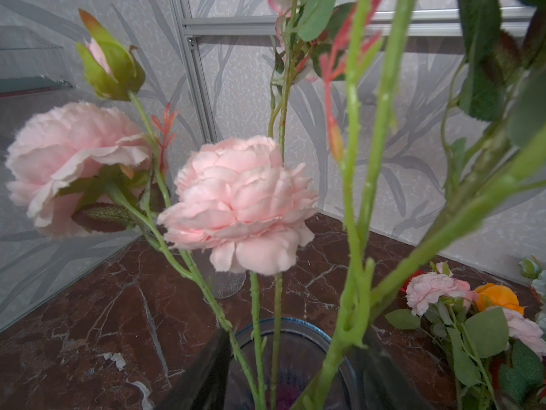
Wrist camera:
1. Using a depth slice that isolates whichever of the pink flower near [241, 211] and the vase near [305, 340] is nearer, would the slice contain the vase?
No.
2. Suppose a radar at the camera lens pinged once. Would the echo off the pink flower near [241, 211] arrive after the echo off the vase?
No.
3. Cropping away the lower part of the picture bit by bit, which of the vase or the pink flower near [241, 211] is the last to remain?
The pink flower.
4. Cropping in from just one edge, from which edge, bottom or top, would the vase survive longer than the pink flower near [241, 211]?
Top.
